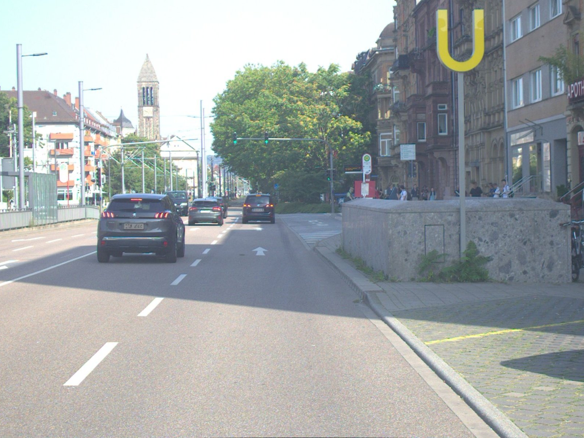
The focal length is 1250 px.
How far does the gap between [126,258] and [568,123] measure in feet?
98.7

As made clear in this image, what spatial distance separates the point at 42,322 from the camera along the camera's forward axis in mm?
15014

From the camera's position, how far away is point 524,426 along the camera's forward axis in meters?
8.06

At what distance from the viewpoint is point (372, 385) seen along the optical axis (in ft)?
33.1

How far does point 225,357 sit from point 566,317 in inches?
211

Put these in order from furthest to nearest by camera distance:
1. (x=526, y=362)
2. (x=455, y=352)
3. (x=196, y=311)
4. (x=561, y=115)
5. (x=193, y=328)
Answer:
1. (x=561, y=115)
2. (x=196, y=311)
3. (x=193, y=328)
4. (x=455, y=352)
5. (x=526, y=362)

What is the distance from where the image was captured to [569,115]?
5476 centimetres

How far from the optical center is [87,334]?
13674 mm

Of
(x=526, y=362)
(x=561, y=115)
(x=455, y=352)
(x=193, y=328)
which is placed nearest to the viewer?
(x=526, y=362)

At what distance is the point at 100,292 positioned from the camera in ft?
64.6

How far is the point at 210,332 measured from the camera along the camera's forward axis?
1396 cm

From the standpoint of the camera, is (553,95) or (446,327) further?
(553,95)

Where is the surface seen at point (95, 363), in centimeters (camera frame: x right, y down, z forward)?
(-178, 130, 1134)

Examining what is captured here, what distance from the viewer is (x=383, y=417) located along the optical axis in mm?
8597

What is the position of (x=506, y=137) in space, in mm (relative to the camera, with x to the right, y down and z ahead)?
(11886, -4510, 69295)

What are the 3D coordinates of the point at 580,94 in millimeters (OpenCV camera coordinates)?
(11116, -4744, 48033)

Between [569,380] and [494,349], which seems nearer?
[569,380]

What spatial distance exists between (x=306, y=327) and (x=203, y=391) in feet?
16.3

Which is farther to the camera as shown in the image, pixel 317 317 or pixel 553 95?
pixel 553 95

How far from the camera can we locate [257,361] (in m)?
11.4

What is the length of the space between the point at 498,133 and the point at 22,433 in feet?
212

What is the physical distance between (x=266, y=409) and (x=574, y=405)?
2.18 metres

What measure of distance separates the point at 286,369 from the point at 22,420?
3.12 meters
